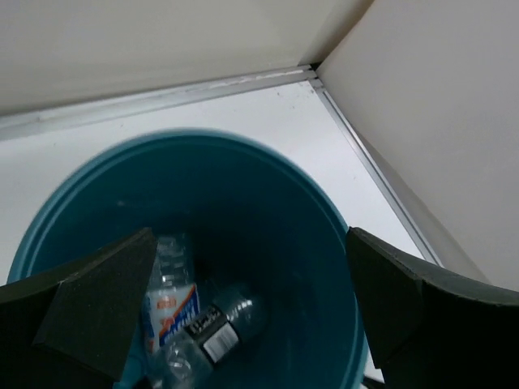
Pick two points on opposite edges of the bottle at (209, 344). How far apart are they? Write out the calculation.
Physical size ≈ 5.3 cm
Endpoints: (190, 323), (223, 360)
Size in pixels = √((223 - 190)² + (360 - 323)²) = 50 px
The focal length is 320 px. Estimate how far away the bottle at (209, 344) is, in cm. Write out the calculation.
Distance from the camera = focal length · physical size / size in pixels = 320 · 5.3 / 50 = 33.9 cm
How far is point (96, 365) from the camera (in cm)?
9.8
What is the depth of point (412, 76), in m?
0.680
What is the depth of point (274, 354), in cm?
32.9
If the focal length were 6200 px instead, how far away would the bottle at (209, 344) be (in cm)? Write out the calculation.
Distance from the camera = focal length · physical size / size in pixels = 6200 · 5.3 / 50 = 657.2 cm
